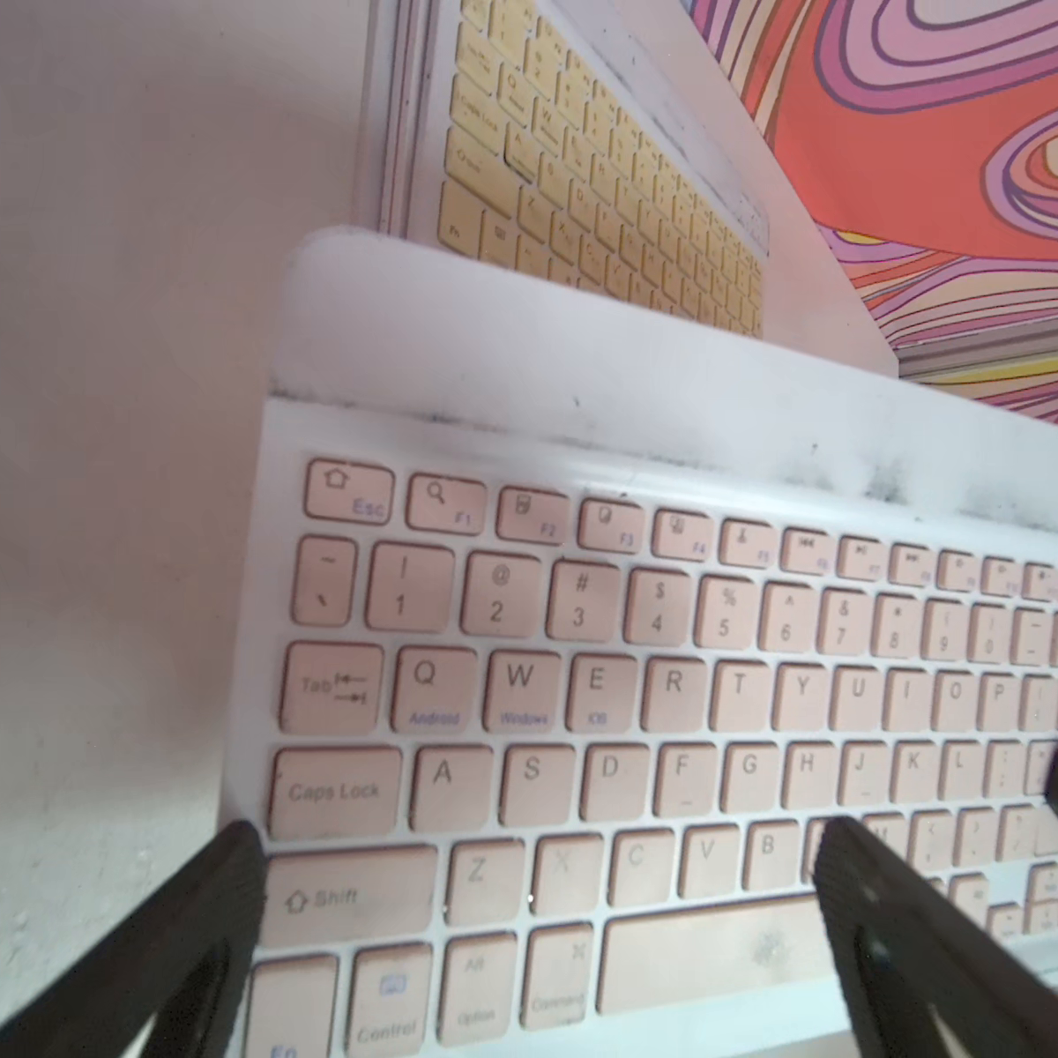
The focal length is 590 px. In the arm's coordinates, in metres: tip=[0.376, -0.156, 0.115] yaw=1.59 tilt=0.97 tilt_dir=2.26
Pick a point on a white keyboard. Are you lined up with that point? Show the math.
White keyboard: at (592, 663)
Where the gripper would land if it went straight down: (458, 820)
Gap right in the picture: about 0.024 m
Gap up in the picture: about 0.025 m
Picture right, in the arm's axes = (cos(yaw), sin(yaw)) = (cos(1.59), sin(1.59)) = (-0.019, 1.000)
Picture up, in the arm's axes = (-sin(yaw), cos(yaw)) = (-1.000, -0.019)
Move = gap right * picture right + gap up * picture up = 0.024 * (-0.019, 1.000) + 0.025 * (-1.000, -0.019) = (-0.025, 0.024) m
Target = tip + move = (0.376, -0.156) + (-0.025, 0.024) = (0.351, -0.132) m
Length of the move = sqrt((-0.025)^2 + 0.024^2) = 0.035 m
Lined up (within 0.02 m)? 0.035 >= 0.02, so no
